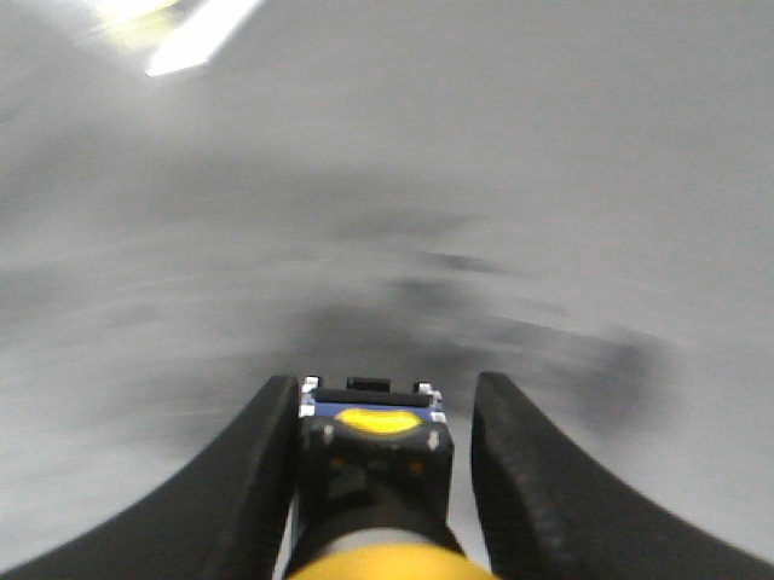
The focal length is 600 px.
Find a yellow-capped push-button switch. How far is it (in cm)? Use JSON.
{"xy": [364, 419], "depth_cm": 10.7}
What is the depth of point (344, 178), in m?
0.26
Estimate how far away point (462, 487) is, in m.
0.22
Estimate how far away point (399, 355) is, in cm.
23.8
